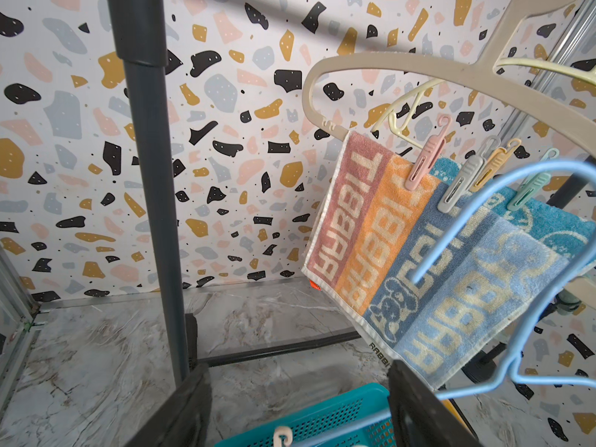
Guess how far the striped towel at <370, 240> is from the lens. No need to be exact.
13 in
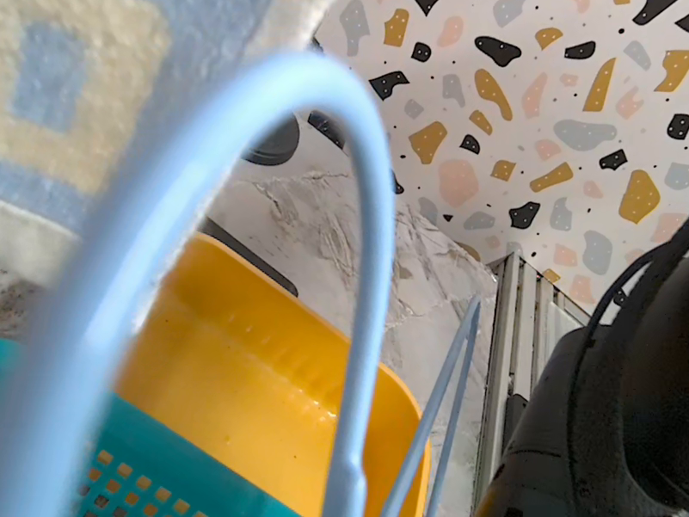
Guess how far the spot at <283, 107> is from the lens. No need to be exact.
2 in
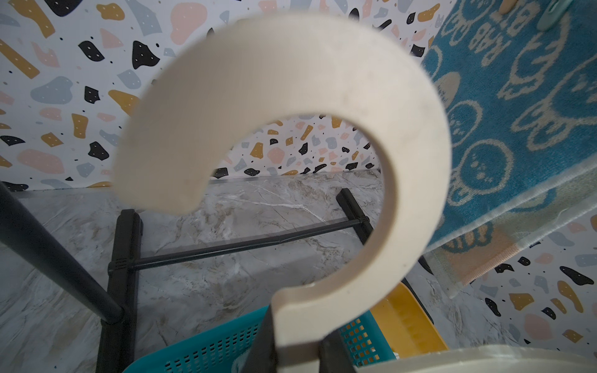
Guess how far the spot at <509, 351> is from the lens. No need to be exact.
5 in
